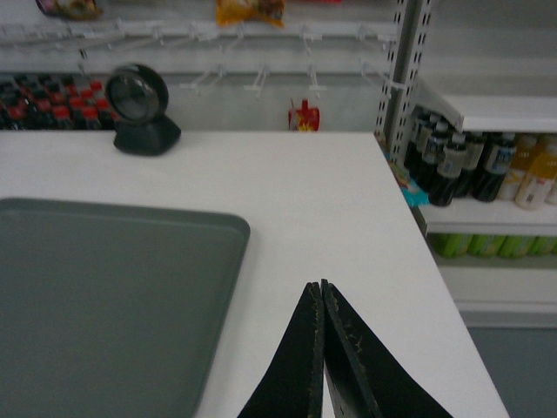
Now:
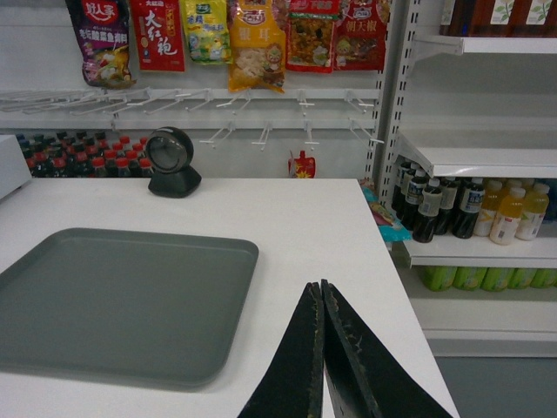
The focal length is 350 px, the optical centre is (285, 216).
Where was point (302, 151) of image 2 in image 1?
[304, 100]
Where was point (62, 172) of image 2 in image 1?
[21, 124]
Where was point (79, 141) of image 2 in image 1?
[41, 87]
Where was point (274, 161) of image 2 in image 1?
[272, 111]
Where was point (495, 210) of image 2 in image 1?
[525, 170]
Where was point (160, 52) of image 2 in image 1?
out of view
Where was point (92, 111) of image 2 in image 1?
[54, 49]
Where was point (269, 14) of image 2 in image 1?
out of view
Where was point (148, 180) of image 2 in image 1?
[113, 134]
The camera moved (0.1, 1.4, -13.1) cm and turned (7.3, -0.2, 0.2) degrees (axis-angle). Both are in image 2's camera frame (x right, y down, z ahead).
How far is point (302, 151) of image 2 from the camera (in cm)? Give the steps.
In image 1: (304, 100)
Lens distortion: small
Corrected for the turn = (304, 100) rotated by (-7.3, 0.2, -0.2) degrees = (304, 148)
Parallax in y = 148 - 151 = -3 px, too small to triangulate
Depth ≈ 117.5 cm
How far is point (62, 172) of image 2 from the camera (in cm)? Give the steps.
In image 1: (21, 124)
Lens distortion: small
Corrected for the turn = (21, 124) rotated by (-7.3, 0.2, -0.2) degrees = (29, 171)
Parallax in x = 29 - 62 = -33 px
Pixels from centre = 29 - 285 = -256 px
Depth = (focal length × move right - pixels from centre × move ahead) / parallax = (350 × 0.1 - (-256) × (-13.1)) / (-33) = (35 - 3353.6) / (-33) = -3318.6 / (-33) = 100.6 cm
